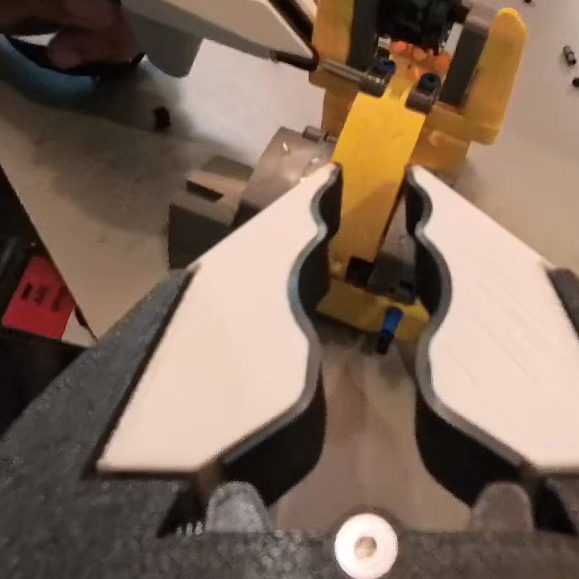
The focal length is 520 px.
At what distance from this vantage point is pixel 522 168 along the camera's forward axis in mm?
252

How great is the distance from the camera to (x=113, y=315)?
21.7 centimetres

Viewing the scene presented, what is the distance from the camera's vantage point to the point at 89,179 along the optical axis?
25.1 cm

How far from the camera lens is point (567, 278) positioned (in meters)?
0.087

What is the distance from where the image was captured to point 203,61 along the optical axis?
293mm

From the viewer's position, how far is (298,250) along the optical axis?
10.2 cm

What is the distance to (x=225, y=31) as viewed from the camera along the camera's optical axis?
0.167m

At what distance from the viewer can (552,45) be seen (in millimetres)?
306

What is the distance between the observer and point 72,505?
69 millimetres

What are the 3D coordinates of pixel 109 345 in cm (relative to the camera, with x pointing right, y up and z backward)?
(-2.6, -0.8, -8.8)
